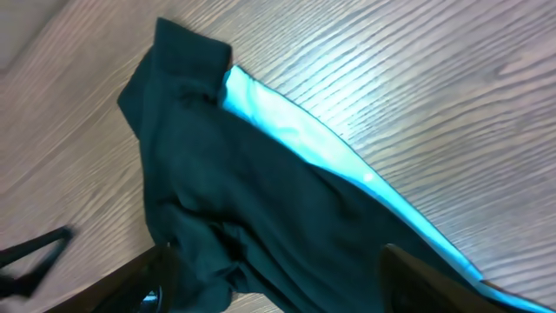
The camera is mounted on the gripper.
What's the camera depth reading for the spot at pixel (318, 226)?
0.317 m.
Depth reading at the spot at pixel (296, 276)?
0.321 m.
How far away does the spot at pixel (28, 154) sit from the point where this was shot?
0.467 m.
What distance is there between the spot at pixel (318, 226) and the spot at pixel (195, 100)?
0.214 m.
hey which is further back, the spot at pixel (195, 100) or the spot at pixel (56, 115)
The spot at pixel (56, 115).
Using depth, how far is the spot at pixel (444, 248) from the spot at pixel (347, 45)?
0.231 m.
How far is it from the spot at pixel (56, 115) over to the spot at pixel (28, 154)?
0.098 m.
